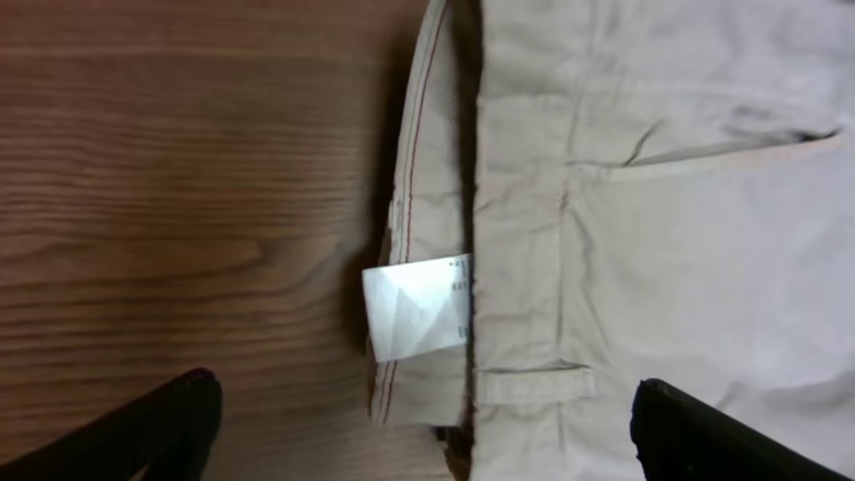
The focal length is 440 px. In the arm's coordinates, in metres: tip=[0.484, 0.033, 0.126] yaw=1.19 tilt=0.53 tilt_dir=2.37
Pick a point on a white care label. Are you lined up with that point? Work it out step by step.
White care label: pixel (420, 291)
Going straight down, the gripper lands at: (384, 333)
Gap right in the picture ≈ 0.014 m
Gap up in the picture ≈ 0.015 m
Picture right, in the arm's axes = (cos(yaw), sin(yaw)) = (cos(1.19), sin(1.19)) = (0.372, 0.928)
Picture up, in the arm's axes = (-sin(yaw), cos(yaw)) = (-0.928, 0.372)
Move = gap right × picture right + gap up × picture up = 0.014 × (0.372, 0.928) + 0.015 × (-0.928, 0.372) = (-0.009, 0.019) m
Target = tip + move = (0.484, 0.033) + (-0.009, 0.019) = (0.475, 0.052) m
Length of the move = √((-0.009)² + 0.019²) = 0.021 m
Lined up (within 0.02 m)? 0.021 ≥ 0.02, so no
